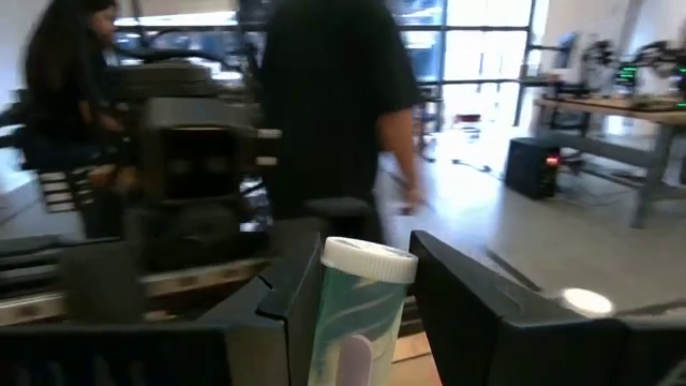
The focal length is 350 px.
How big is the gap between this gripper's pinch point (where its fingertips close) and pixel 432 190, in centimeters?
328.2

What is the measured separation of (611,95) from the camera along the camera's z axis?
9.884 feet

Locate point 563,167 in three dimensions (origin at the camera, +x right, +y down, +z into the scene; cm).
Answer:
(208.2, -20.5, 323.7)

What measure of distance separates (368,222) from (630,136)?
347.9cm

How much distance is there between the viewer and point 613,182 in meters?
2.976

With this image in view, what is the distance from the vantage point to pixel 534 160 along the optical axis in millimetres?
2969

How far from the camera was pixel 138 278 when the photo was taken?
5.62 inches

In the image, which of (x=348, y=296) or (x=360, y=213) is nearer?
(x=348, y=296)

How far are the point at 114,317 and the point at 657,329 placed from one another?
0.162 m

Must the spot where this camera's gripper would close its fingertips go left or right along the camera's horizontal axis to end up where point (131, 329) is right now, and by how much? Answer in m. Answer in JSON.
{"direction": "left", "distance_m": 0.032}

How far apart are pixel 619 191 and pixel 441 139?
2237 millimetres

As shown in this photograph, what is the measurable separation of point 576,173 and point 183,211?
3.839m

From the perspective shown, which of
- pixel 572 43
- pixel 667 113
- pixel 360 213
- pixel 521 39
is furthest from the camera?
pixel 521 39

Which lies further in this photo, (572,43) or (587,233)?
(572,43)

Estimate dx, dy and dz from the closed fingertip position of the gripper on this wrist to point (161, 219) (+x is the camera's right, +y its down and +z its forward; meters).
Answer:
(-0.099, -0.004, 0.062)

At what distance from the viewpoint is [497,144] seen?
4.491m

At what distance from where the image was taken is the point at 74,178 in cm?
133.2

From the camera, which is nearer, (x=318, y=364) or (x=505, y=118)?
(x=318, y=364)

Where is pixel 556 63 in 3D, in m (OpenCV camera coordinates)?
(2.255, -1.315, 3.604)

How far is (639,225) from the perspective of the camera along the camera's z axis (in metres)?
2.466

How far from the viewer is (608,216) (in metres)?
2.657

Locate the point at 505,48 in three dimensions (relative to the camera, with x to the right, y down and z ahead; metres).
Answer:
(2.188, -1.876, 4.605)

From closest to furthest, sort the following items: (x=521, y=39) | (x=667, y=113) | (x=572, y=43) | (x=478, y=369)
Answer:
(x=478, y=369) → (x=667, y=113) → (x=572, y=43) → (x=521, y=39)

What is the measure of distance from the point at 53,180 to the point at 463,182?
314.2cm

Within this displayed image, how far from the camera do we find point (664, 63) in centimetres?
268.5

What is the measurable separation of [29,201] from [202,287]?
3.733 meters

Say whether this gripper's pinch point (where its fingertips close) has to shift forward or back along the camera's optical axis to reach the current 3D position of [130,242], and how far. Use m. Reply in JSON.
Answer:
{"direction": "forward", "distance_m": 0.042}
